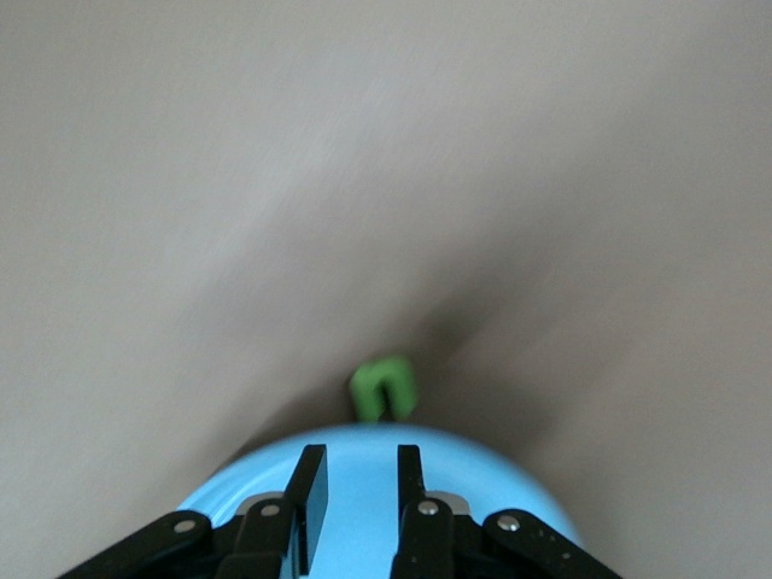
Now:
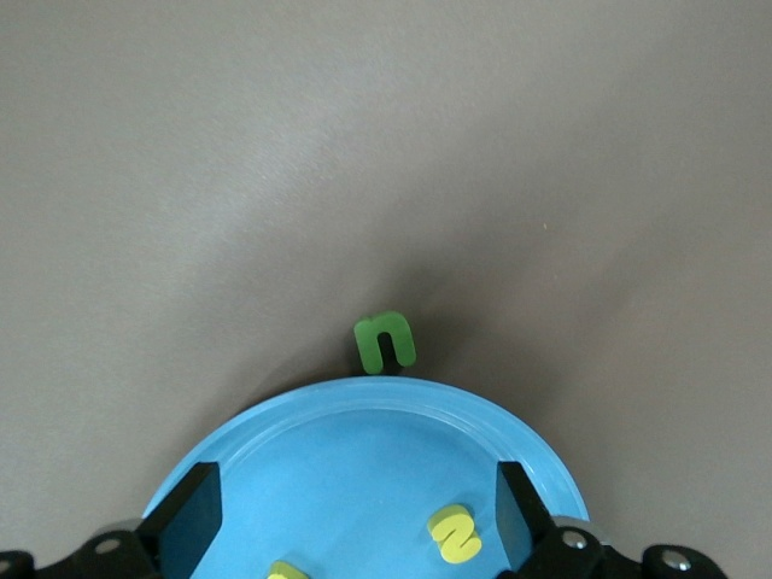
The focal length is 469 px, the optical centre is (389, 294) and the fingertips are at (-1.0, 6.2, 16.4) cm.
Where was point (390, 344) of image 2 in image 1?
[390, 391]
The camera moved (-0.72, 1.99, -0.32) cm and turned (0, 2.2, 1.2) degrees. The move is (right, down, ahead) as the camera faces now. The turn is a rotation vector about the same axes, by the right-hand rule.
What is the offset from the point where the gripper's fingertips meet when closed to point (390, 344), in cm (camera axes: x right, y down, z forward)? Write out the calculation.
In image 1: (390, 391)
Lens distortion: small
With the camera's turn undone = (390, 391) rotated by (0, -2.2, -1.2) degrees = (374, 391)
Parallax in y = 391 − 344 = 47 px
Pixels from centre = 391 − 294 = 97 px
Depth = (focal length × move down − pixels from centre × move ahead) / parallax = (469 × 1.99 − 97 × (-0.32)) / 47 = (933.31 − (-31.04)) / 47 = 964.35 / 47 = 20.5 cm
Right of the camera = (x − centre x) × depth / focal length = (390 − 389) × 20.5 / 469 = 0.0 cm
Down from the camera = (y − centre y) × depth / focal length = (344 − 294) × 20.5 / 469 = 2.2 cm
Offset = (right, down, depth) − fingertips = (0.0, 2.2, 20.5) − (-1.0, 6.2, 16.4) = (1.0, -4.0, 4.1) cm
Between the fingers? no
